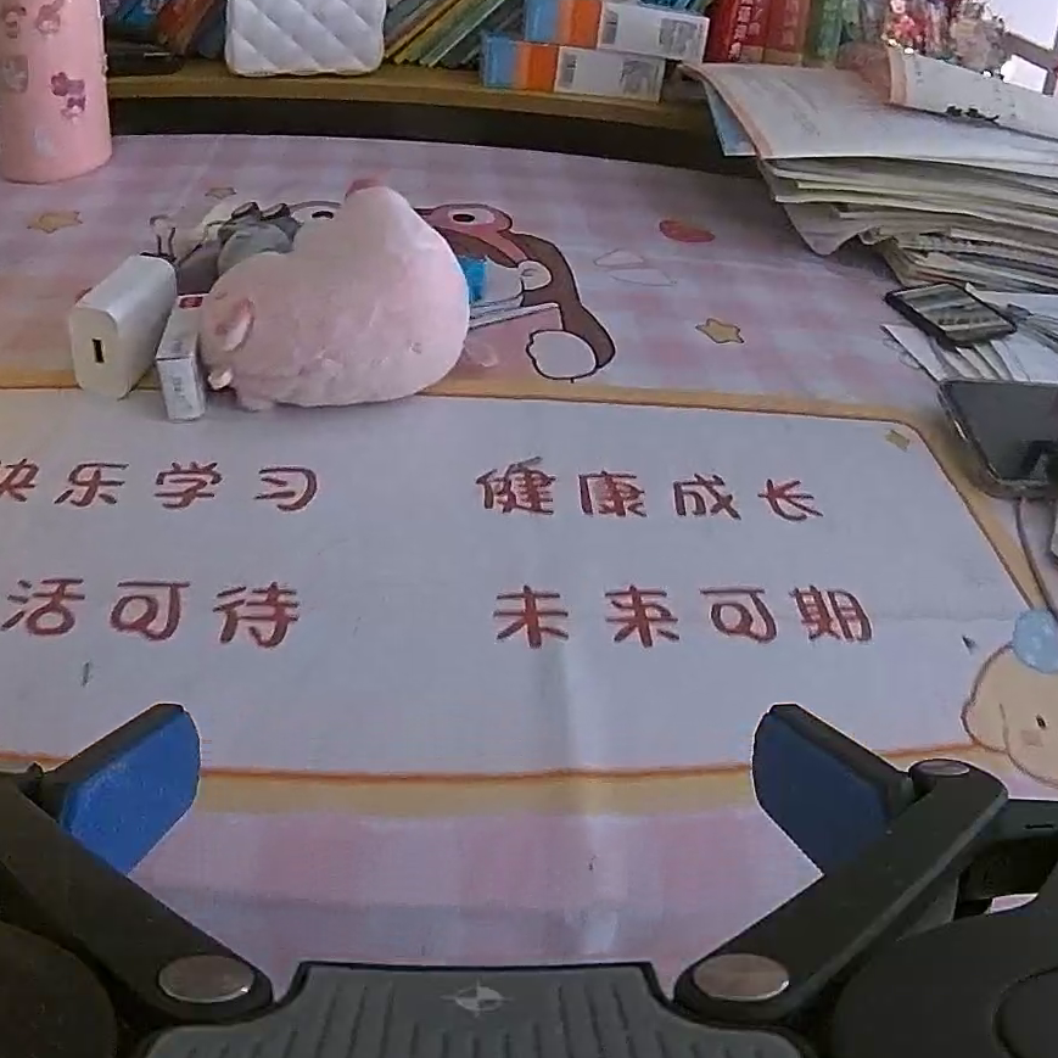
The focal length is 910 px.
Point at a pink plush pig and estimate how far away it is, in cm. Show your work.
Location: (341, 315)
Edge pixels: (233, 392), (449, 248)
Size in the image = √((449 - 233)² + (392 - 248)²) = 260 px
Physical size ≈ 10.1 cm
Depth = focal length × physical size / size in the image = 910 × 10.1 / 260 = 35.4 cm
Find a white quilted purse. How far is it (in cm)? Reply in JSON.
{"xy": [307, 11], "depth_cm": 61.8}
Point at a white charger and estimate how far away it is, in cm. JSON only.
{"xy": [122, 322], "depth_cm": 34.6}
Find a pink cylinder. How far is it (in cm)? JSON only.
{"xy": [45, 66], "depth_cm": 51.0}
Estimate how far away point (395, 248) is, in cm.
33.7
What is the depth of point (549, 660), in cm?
28.0
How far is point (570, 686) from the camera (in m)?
0.272
